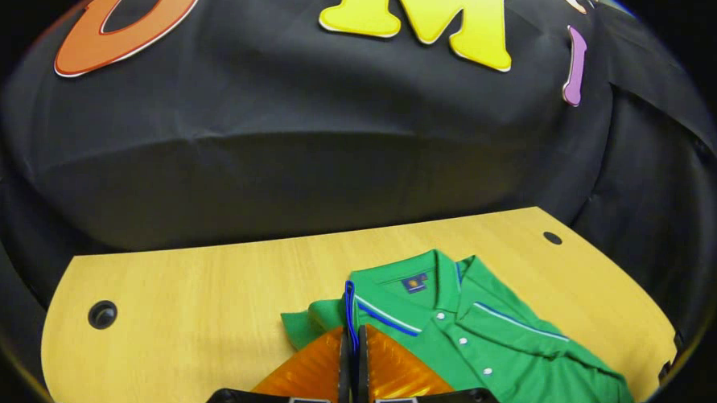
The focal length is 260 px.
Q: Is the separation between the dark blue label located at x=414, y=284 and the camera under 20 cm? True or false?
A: false
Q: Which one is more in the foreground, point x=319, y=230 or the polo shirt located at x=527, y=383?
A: the polo shirt located at x=527, y=383
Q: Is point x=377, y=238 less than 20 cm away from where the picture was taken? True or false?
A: false
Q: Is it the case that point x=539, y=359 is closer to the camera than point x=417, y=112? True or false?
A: true
